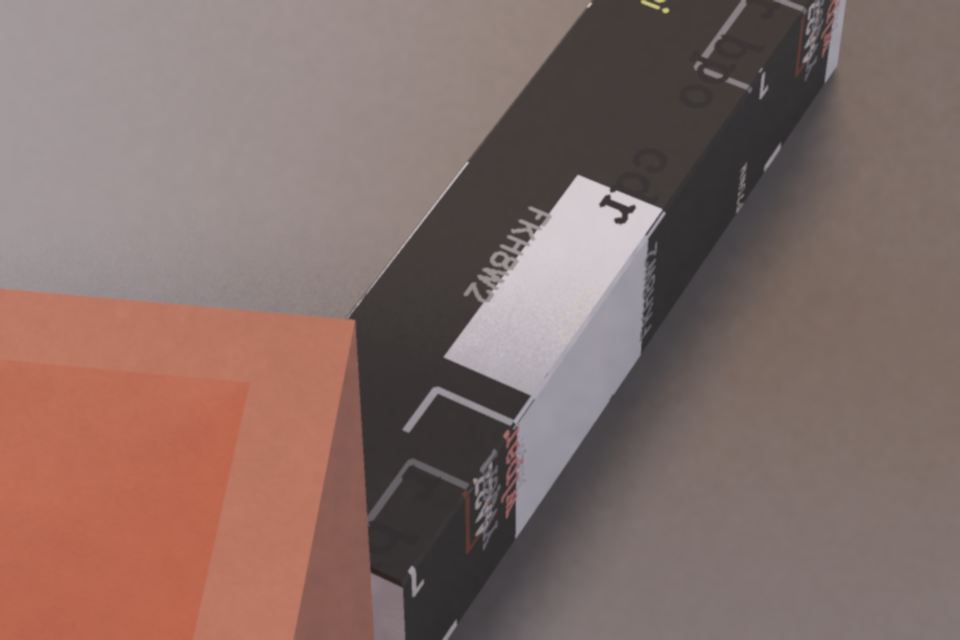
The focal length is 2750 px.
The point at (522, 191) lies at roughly 0.592 meters from the camera.
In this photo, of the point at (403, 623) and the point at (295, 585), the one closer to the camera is the point at (295, 585).
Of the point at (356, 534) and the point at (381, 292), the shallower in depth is the point at (356, 534).
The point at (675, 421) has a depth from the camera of 0.603 meters.
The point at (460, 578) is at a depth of 0.558 meters.
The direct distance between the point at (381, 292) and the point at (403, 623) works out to 0.075 meters.
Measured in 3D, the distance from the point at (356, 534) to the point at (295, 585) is 0.047 meters.
